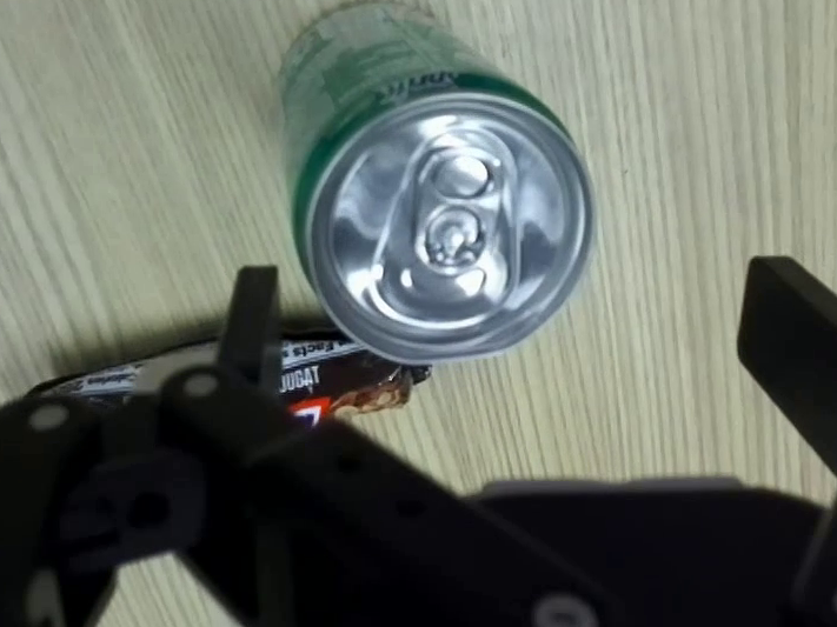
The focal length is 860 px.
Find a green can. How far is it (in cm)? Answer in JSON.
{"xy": [433, 165], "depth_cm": 15.1}
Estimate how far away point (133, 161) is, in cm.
25.2
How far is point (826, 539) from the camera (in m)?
0.078
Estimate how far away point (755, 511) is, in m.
0.094
